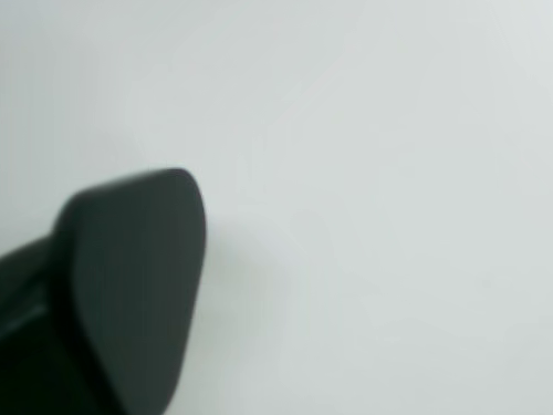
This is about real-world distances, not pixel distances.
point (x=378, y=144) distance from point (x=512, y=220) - 5cm
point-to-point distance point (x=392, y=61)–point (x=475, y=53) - 3cm
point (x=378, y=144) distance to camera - 21cm
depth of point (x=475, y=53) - 21cm
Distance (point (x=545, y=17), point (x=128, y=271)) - 18cm
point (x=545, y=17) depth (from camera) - 20cm
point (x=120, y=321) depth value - 9cm
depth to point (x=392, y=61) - 22cm
